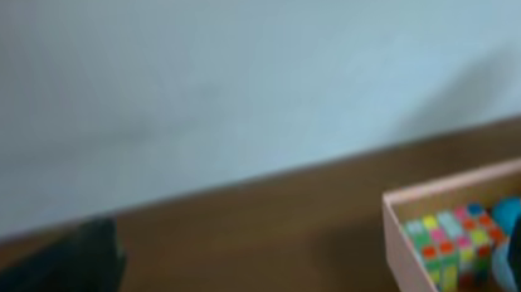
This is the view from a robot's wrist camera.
For alignment with the multicoloured cube at pixel (457, 235), how should the TCP move sideways and vertically in the tool frame, in cm? A rough figure will do. Answer in JSON. Positive means right and up. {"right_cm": 15, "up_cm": -26}
